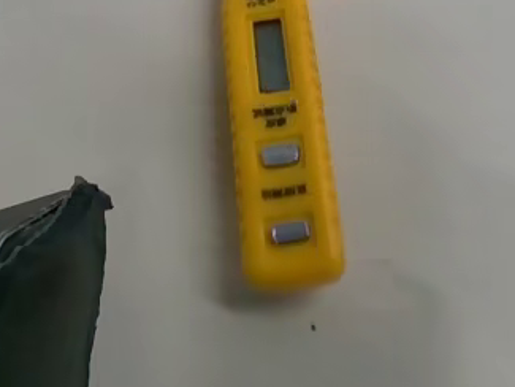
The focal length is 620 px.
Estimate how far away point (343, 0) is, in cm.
13.1
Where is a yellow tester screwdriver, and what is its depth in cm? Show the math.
Position in the image: (292, 238)
Endpoints: (225, 49), (313, 41)
Span in the image = √((313 − 225)² + (49 − 41)²) = 88 px
Physical span ≈ 1.7 cm
Distance = focal length × physical span ÷ span in the image = 620 × 1.7 ÷ 88 = 12.0 cm
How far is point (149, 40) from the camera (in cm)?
12.6
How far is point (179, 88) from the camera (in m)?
0.123
